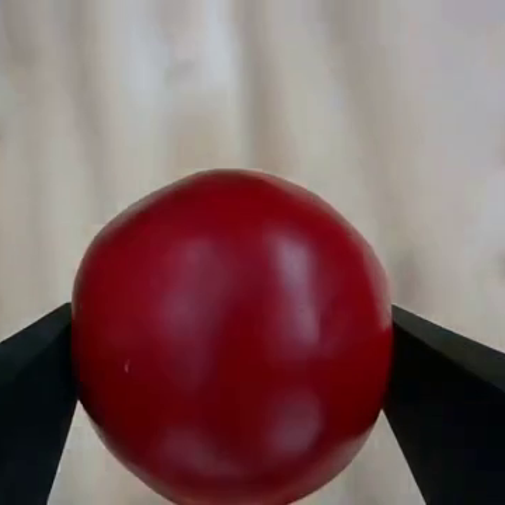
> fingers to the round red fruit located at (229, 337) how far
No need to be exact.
about 4 cm
